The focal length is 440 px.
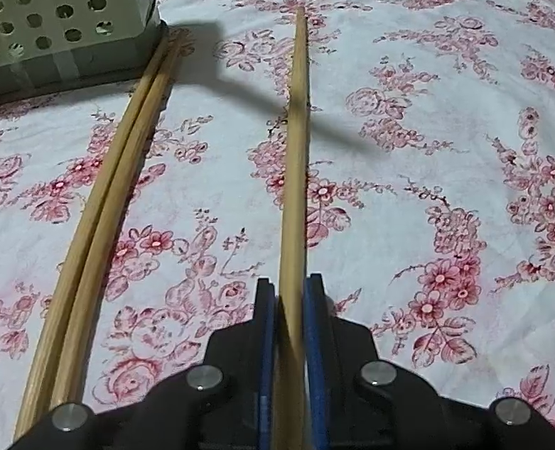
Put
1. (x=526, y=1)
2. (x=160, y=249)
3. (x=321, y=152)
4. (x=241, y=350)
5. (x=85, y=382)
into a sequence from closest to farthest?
(x=241, y=350)
(x=85, y=382)
(x=160, y=249)
(x=321, y=152)
(x=526, y=1)

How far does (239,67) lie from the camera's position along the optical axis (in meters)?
0.21

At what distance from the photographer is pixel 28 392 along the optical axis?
11.7 centimetres

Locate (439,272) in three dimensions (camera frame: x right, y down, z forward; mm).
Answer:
(54, 16, 138)

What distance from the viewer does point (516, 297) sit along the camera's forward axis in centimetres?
12.9

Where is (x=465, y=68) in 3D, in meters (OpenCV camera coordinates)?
(0.100, -0.082, 0.206)

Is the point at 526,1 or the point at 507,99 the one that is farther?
the point at 526,1

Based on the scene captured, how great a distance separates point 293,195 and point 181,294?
0.175 feet

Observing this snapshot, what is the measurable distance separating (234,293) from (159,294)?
0.99 inches

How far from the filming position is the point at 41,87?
0.21m

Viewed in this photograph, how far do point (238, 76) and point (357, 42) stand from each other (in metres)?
0.07

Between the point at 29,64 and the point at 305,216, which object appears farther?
the point at 29,64

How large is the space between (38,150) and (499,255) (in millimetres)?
204

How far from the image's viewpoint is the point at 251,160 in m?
0.17

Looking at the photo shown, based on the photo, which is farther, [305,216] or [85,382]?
[305,216]

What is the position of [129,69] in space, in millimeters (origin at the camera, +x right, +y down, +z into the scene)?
(-79, -81, 213)

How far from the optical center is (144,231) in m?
0.16

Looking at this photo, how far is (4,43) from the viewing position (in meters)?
0.19

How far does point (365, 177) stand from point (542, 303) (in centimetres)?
8.2

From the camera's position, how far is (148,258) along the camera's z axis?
14.9 centimetres

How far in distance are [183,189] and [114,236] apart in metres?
0.03

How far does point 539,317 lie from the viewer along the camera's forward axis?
12.4 centimetres

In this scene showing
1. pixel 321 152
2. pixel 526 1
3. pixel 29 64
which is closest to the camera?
pixel 321 152
